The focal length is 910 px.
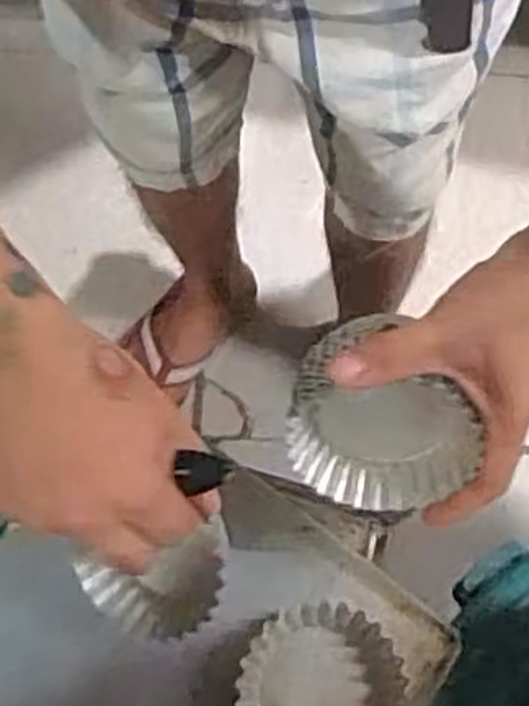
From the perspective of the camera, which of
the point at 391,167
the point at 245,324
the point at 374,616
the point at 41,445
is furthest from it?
the point at 245,324

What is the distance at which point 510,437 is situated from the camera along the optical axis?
46.1 centimetres

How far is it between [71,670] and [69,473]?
208 mm

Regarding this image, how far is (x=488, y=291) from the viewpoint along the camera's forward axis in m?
0.432

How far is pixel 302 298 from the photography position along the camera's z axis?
1.257 meters

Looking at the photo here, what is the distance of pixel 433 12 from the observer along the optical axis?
0.622 metres

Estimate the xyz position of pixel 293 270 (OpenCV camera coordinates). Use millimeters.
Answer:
(41, -116, 1261)

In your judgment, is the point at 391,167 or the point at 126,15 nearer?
the point at 126,15

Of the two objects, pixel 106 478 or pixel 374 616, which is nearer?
pixel 106 478

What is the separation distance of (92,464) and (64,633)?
0.203 metres

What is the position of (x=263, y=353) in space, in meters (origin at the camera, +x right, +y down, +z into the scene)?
(0.000, -0.001, 1.230)

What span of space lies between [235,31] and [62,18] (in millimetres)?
123

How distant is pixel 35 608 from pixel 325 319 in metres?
0.737

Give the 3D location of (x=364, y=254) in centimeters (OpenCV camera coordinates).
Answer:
(10.6, -10.5, 94.7)

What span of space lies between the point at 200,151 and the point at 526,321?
43.9 centimetres

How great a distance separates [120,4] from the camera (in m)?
0.594

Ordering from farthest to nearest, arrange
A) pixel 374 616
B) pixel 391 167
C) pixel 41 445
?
pixel 391 167 > pixel 374 616 > pixel 41 445

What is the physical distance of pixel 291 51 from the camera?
0.665 metres

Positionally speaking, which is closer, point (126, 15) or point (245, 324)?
point (126, 15)

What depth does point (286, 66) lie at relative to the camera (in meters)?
0.673

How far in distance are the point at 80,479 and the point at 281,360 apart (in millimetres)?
819

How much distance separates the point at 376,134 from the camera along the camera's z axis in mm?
712

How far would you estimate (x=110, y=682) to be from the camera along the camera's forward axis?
569mm
